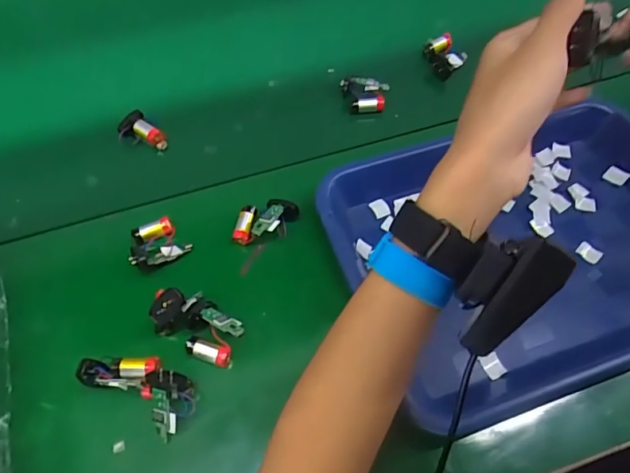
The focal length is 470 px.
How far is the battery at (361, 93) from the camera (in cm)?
53.0
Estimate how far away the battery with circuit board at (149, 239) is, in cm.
43.7
